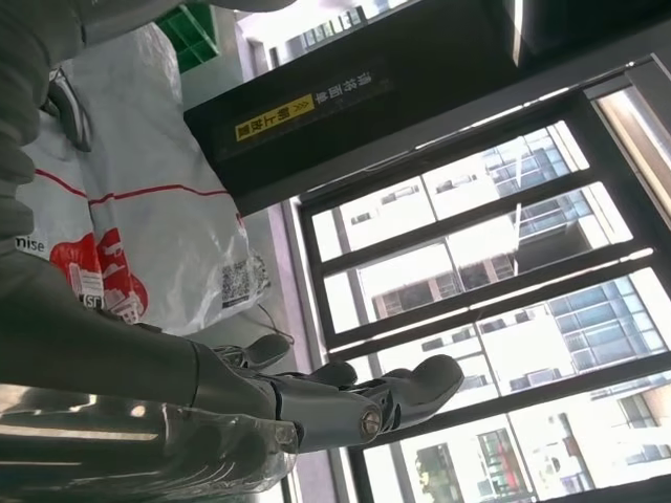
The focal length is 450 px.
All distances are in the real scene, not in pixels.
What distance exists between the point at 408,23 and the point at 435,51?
0.047m

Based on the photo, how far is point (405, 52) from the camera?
0.463m

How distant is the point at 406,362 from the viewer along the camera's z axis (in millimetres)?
3294

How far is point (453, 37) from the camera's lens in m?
0.448

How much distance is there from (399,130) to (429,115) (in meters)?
0.032

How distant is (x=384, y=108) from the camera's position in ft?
1.495

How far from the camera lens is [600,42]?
0.398 metres

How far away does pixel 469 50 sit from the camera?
0.441m

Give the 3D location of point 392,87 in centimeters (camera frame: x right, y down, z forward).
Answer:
(5.8, -16.6, 45.8)

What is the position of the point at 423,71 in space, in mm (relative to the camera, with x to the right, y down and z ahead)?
(88, -180, 452)

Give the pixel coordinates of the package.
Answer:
(149,231)

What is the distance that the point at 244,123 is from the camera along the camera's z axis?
1.646 feet

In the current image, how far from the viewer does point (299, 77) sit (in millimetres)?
497

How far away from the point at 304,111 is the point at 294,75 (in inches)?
1.98

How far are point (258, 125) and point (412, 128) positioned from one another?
167mm
